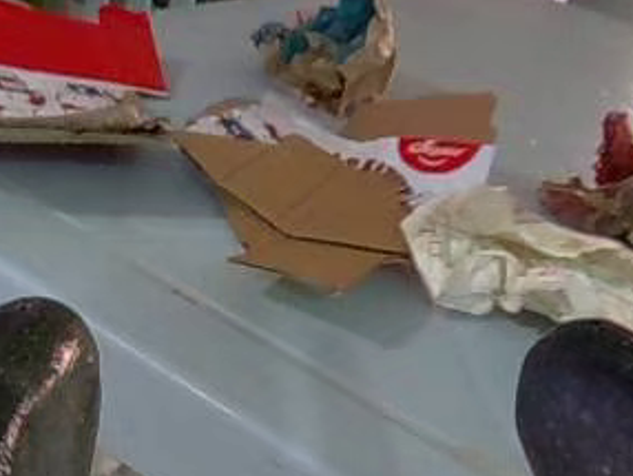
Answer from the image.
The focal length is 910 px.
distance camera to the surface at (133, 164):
35.8 centimetres.
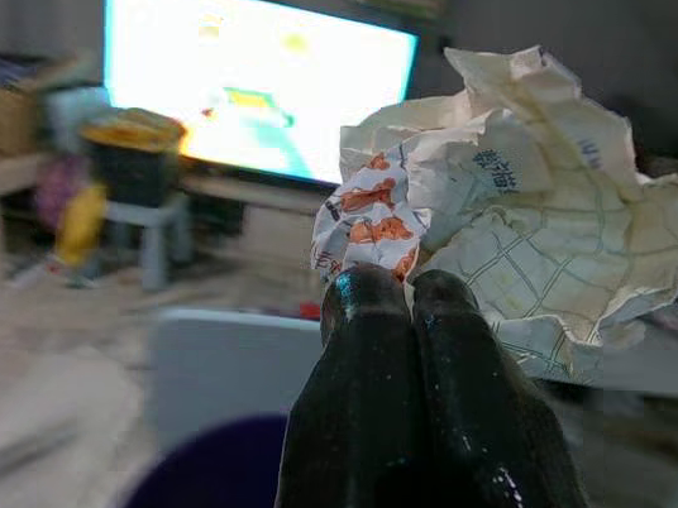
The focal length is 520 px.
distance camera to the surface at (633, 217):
14.8 centimetres.
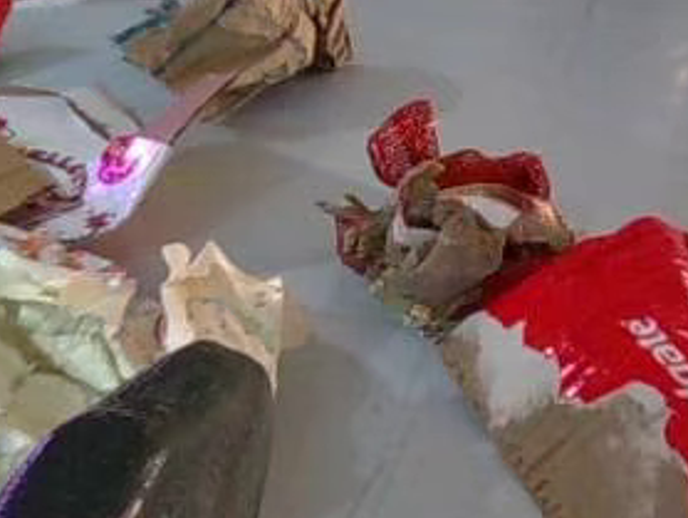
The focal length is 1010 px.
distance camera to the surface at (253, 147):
38.9 centimetres.
